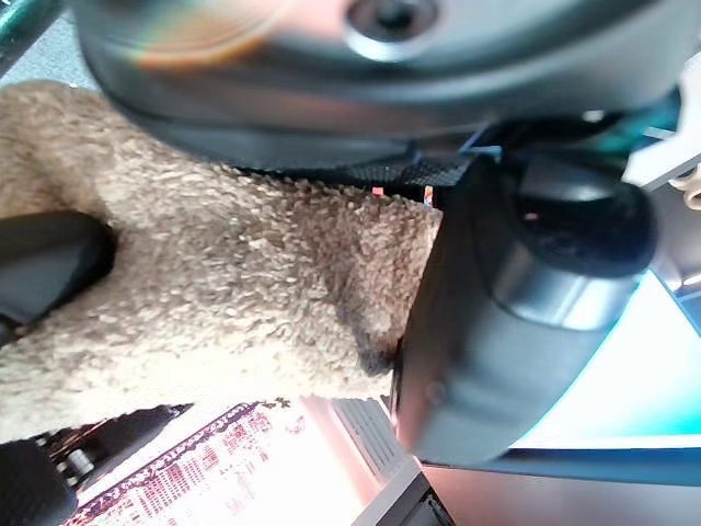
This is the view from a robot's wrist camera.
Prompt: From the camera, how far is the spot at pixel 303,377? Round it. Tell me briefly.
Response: The depth is 9cm.

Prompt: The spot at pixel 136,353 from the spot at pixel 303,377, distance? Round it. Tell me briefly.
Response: About 4cm apart.

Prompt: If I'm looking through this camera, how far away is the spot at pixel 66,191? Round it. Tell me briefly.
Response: About 8cm.

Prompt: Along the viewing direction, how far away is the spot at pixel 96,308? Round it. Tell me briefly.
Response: About 8cm from the camera.

